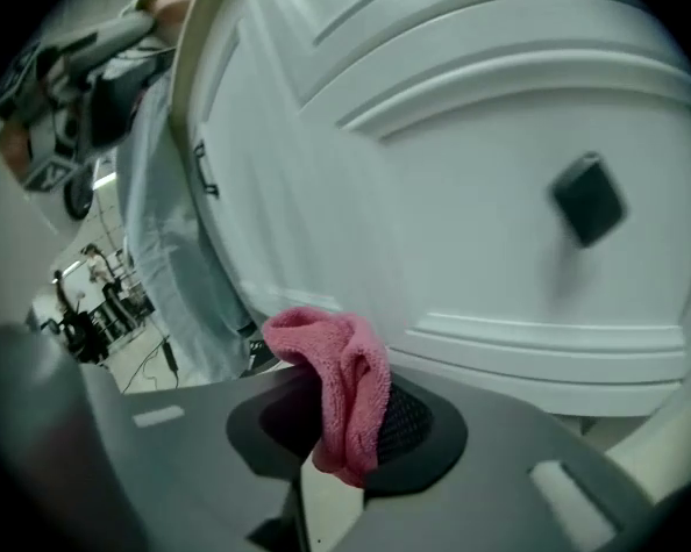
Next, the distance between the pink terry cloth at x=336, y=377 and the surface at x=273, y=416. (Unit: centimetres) 3.5
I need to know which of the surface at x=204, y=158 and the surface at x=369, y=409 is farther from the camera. surface at x=204, y=158
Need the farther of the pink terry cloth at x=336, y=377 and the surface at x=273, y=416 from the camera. pink terry cloth at x=336, y=377
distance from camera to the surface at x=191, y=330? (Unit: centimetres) 35.9
